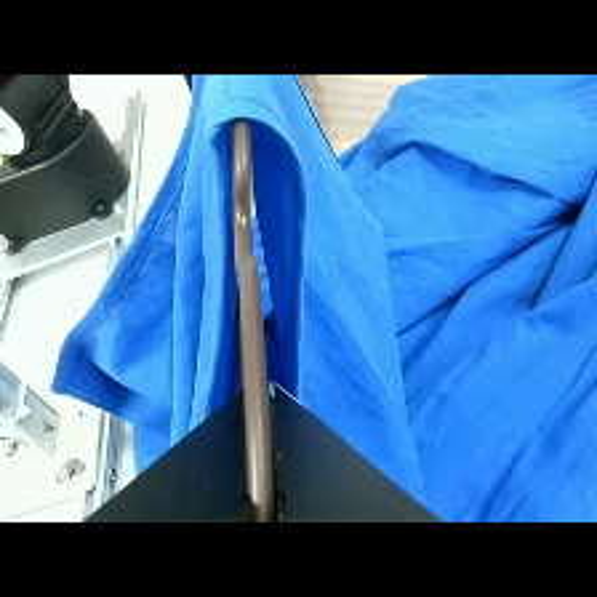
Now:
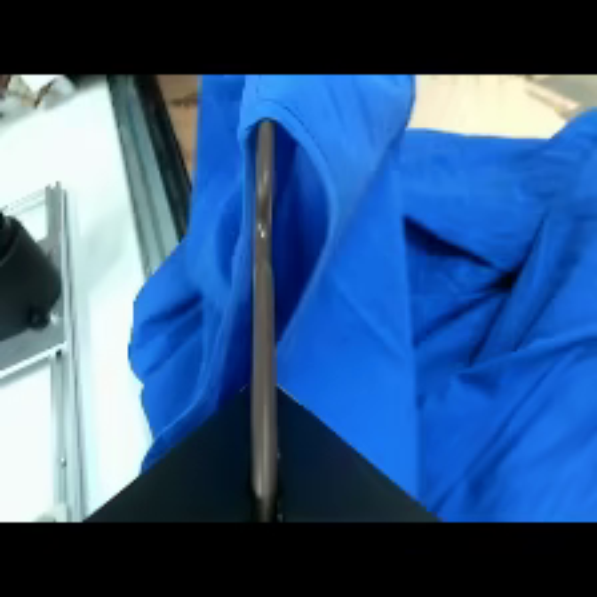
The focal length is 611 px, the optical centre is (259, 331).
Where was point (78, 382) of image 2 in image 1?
hidden
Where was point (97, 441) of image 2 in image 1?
hidden
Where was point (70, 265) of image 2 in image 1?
[140, 163]
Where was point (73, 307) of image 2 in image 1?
[137, 201]
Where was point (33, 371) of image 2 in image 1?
[92, 256]
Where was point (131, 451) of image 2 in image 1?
hidden
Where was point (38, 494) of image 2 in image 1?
hidden
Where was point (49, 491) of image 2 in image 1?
hidden
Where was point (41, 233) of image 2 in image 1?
[118, 135]
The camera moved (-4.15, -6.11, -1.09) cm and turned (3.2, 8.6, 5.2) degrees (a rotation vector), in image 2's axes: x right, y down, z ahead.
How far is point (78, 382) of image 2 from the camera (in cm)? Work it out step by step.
Same point in image 1: hidden, so can't triangulate
Depth ~ 57.0 cm
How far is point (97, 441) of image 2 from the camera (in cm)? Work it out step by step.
Same point in image 1: hidden, so can't triangulate
Depth ~ 51.7 cm
